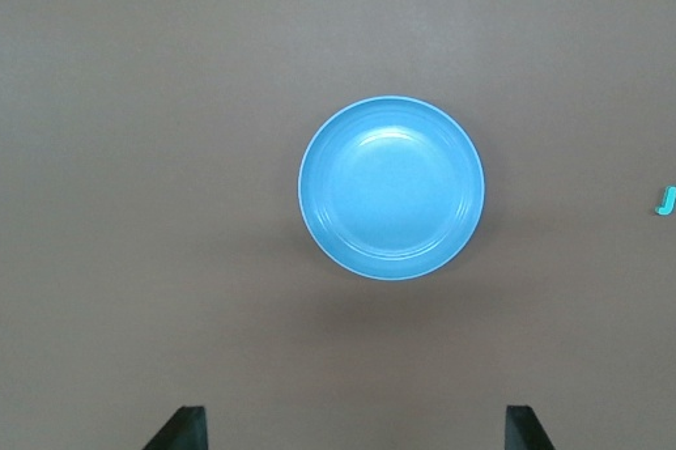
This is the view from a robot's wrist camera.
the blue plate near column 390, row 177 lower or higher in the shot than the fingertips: Higher.
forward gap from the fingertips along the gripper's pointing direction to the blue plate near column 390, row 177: 0.40m.
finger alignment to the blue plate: Right by 0.01m and up by 0.08m.
